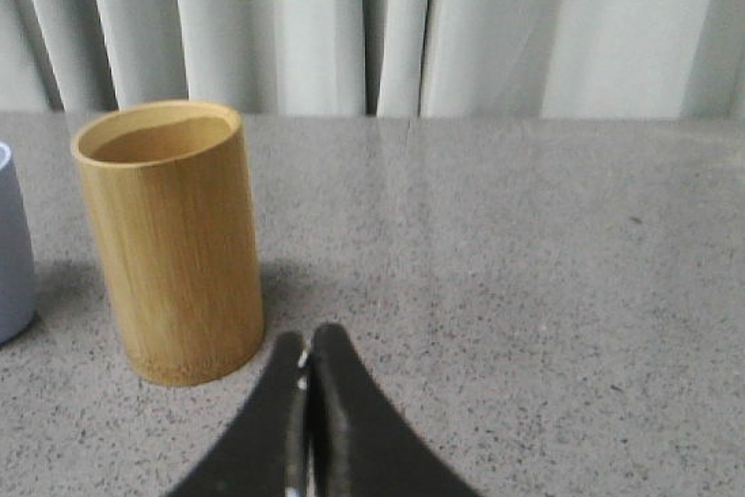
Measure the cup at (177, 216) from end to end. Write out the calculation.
Actual size ≈ 14.9 cm
Edges: (149, 104), (217, 378)
Size in the image = √((217 - 149)² + (378 - 104)²) = 282 px
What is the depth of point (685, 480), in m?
0.28
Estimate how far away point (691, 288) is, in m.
0.40
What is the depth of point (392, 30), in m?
0.63
